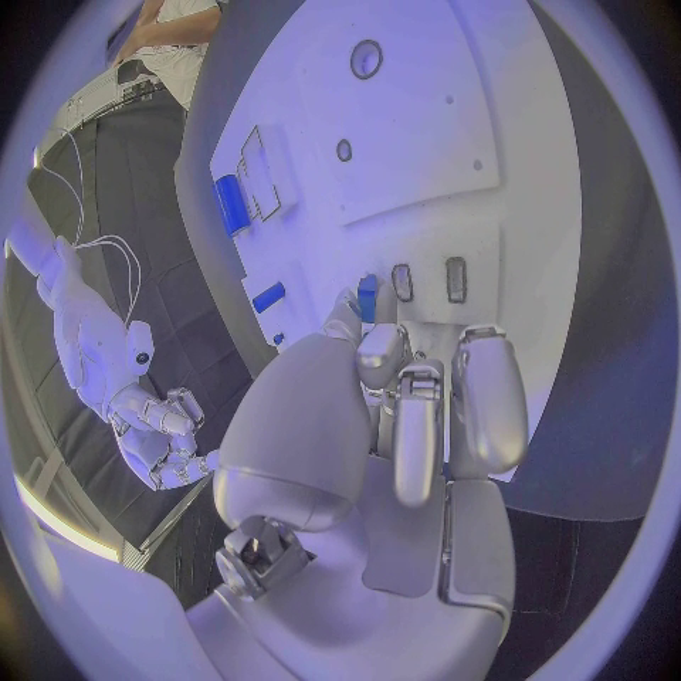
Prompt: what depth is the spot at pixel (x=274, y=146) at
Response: About 13.1 cm

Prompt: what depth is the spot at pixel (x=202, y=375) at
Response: About 91.4 cm

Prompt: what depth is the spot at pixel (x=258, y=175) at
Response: About 15.1 cm

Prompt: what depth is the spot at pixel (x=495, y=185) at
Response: About 6.6 cm

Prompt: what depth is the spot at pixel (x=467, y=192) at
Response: About 8.1 cm

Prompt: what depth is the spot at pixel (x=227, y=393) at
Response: About 107.9 cm

